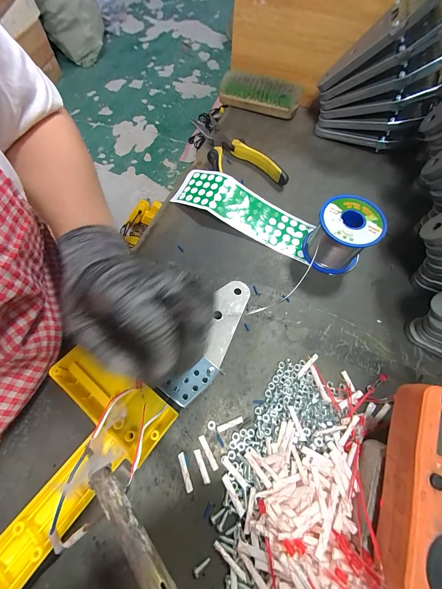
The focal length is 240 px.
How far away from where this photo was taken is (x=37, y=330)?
0.22 m

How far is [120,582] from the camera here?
0.641 feet

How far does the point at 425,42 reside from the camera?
10.18 inches

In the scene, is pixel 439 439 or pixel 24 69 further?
pixel 24 69

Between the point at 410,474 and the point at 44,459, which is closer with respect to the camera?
the point at 410,474

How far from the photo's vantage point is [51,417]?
0.23 metres

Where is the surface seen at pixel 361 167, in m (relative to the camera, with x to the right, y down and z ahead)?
(0.220, -0.202, 0.367)

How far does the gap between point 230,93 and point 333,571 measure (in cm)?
57.5

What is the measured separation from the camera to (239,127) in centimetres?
37.3

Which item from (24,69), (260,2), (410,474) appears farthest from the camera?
(260,2)

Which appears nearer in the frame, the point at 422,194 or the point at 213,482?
the point at 213,482

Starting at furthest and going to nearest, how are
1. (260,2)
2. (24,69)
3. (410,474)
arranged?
(260,2), (24,69), (410,474)

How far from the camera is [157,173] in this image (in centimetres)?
138.0

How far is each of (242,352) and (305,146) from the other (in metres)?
0.34

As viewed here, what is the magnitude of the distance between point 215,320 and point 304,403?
0.11m

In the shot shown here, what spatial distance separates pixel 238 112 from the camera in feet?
1.32

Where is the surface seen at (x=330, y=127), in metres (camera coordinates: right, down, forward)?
(0.177, -0.271, 0.371)

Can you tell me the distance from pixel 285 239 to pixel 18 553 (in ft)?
1.22

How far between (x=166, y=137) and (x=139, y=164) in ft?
0.95

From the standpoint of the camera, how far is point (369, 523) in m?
0.18

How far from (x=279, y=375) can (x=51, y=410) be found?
0.22 m

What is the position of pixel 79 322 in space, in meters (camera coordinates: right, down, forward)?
(-0.098, 0.019, 0.163)

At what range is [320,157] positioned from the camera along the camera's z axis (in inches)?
14.37
